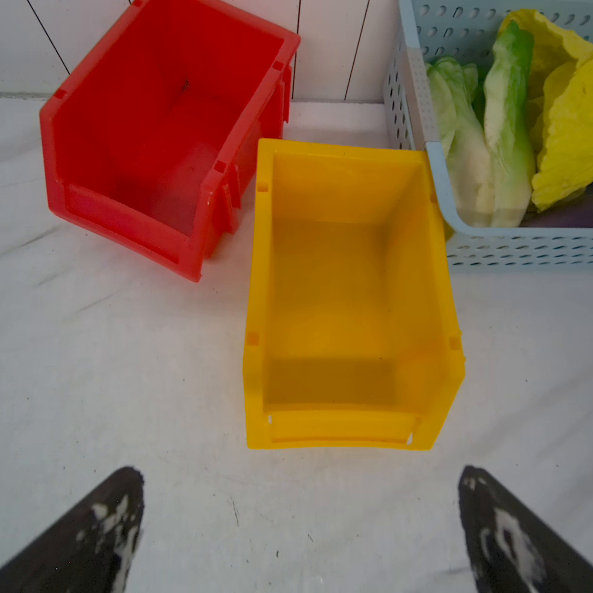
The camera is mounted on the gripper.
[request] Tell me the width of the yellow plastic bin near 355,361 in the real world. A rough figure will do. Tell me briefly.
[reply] roughly 120 millimetres
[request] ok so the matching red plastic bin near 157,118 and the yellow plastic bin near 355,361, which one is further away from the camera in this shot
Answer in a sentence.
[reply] The matching red plastic bin, it's more distant.
